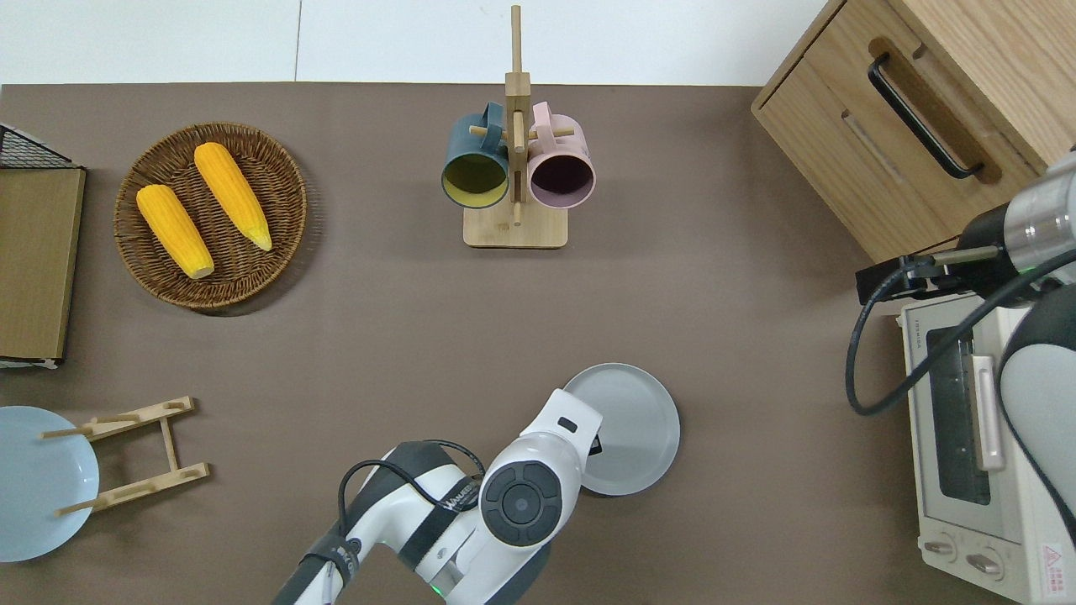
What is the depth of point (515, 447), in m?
0.528
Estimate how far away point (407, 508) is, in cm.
52.6
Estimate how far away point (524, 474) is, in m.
0.494
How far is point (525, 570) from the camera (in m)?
0.523
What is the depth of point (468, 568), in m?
0.510
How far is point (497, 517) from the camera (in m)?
0.485
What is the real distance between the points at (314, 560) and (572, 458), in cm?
25.7
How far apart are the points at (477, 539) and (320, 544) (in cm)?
12.8
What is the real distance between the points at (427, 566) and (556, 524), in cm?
13.2
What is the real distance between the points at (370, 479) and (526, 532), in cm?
15.7
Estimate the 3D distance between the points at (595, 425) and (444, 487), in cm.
18.1
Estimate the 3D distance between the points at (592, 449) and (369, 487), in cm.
31.3
